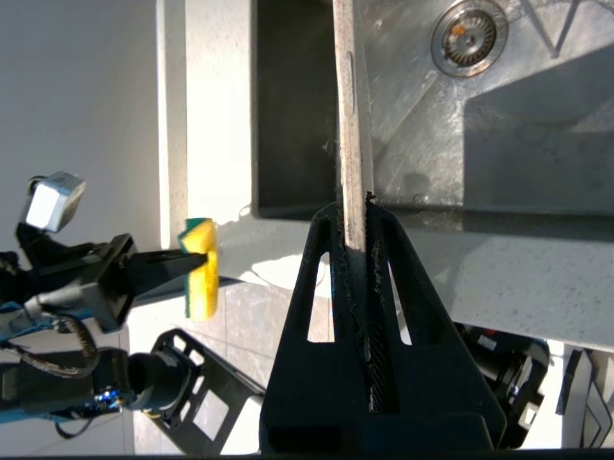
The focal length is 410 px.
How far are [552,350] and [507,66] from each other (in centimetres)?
63.6

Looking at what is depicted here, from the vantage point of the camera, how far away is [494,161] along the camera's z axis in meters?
0.608

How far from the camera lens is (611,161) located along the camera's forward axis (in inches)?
20.61

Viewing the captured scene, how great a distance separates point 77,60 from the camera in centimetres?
61.0

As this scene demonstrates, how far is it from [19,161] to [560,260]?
67.2 centimetres

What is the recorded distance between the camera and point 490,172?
611mm

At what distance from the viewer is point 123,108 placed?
66.5cm

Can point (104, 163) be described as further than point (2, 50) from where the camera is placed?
Yes

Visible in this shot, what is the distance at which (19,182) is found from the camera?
56.8 cm

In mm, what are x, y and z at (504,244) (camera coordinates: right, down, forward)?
(202, 15, 419)

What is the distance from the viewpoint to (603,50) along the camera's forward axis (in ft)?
1.717

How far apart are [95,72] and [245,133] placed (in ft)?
0.804

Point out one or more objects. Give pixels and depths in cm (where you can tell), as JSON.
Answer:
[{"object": "board", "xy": [352, 96]}, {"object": "sink", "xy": [542, 159], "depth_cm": 57.1}]

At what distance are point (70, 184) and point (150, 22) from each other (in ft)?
1.487

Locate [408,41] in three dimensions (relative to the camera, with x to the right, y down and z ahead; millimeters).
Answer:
(169, -317, 687)

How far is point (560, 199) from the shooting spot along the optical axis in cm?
55.9

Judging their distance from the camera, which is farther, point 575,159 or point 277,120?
point 277,120

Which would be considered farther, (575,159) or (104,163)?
(104,163)
